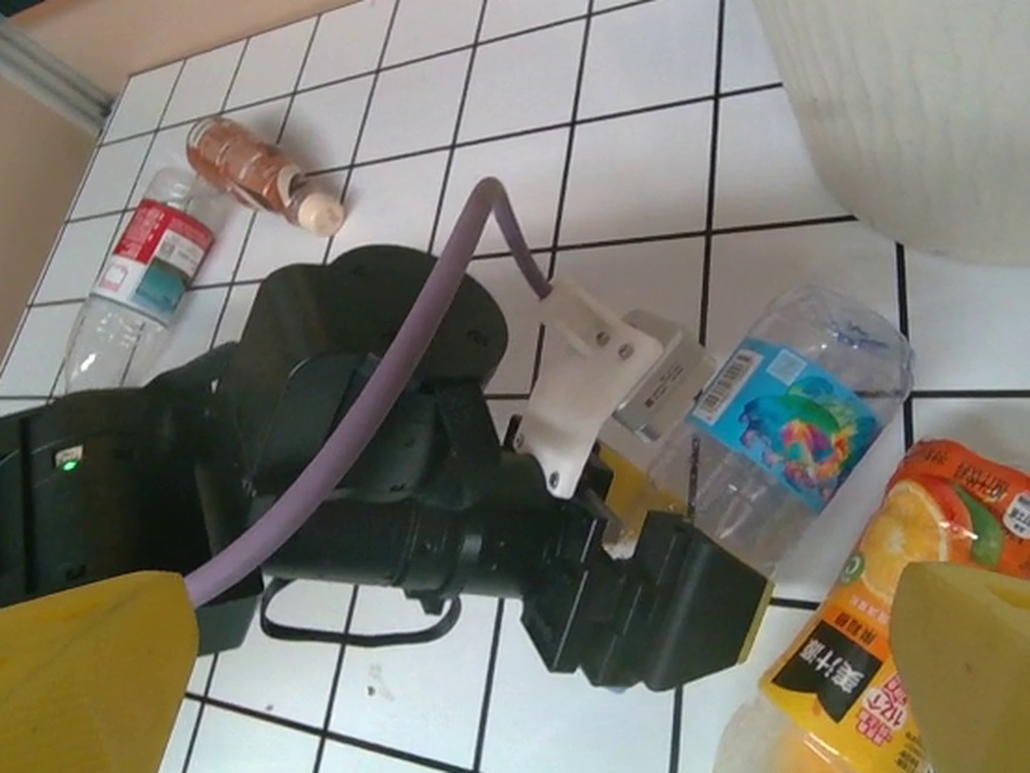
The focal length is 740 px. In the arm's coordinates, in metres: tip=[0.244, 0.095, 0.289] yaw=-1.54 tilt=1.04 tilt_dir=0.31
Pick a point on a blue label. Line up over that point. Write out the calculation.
Blue label: at (794, 420)
Where the gripper would land: (801, 690)
Gap right in the image ≈ 0.019 m
Gap up in the image ≈ 0.095 m
Image right, in the arm's axes = (cos(yaw), sin(yaw)) = (cos(-1.54), sin(-1.54)) = (0.031, -1.000)
Image up, in the arm's axes = (-sin(yaw), cos(yaw)) = (1.000, 0.031)
Move = gap right · image right + gap up · image up = 0.019 · (0.031, -1.000) + 0.095 · (1.000, 0.031) = (0.096, -0.016) m
Target = tip + move = (0.244, 0.095) + (0.096, -0.016) = (0.340, 0.079) m
Distance to move = √(0.096² + (-0.016)²) = 0.097 m
Lined up already (within 0.02 m)? 0.097 ≥ 0.02, so no
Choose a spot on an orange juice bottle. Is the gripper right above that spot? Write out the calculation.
Orange juice bottle: at (859, 643)
Where the gripper would land: (801, 690)
Gap right in the image ≈ 0.023 m
Gap up in the image ≈ 0.014 m
Image right, in the arm's axes = (cos(yaw), sin(yaw)) = (cos(-1.54), sin(-1.54)) = (0.031, -1.000)
Image up, in the arm's axes = (-sin(yaw), cos(yaw)) = (1.000, 0.031)
Move = gap right · image right + gap up · image up = 0.023 · (0.031, -1.000) + 0.014 · (1.000, 0.031) = (0.015, -0.023) m
Target = tip + move = (0.244, 0.095) + (0.015, -0.023) = (0.259, 0.072) m
Distance to move = √(0.015² + (-0.023)²) = 0.027 m
Lined up (within 0.02 m)? 0.027 ≥ 0.02, so no
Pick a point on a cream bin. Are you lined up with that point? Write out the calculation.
Cream bin: at (934, 49)
Where the gripper would land: (801, 690)
Gap right in the image ≈ 0.091 m
Gap up in the image ≈ 0.176 m
Image right, in the arm's axes = (cos(yaw), sin(yaw)) = (cos(-1.54), sin(-1.54)) = (0.031, -1.000)
Image up, in the arm's axes = (-sin(yaw), cos(yaw)) = (1.000, 0.031)
Move = gap right · image right + gap up · image up = 0.091 · (0.031, -1.000) + 0.176 · (1.000, 0.031) = (0.179, -0.086) m
Target = tip + move = (0.244, 0.095) + (0.179, -0.086) = (0.423, 0.009) m
Distance to move = √(0.179² + (-0.086)²) = 0.199 m
Lined up (within 0.02 m)? 0.199 ≥ 0.02, so no
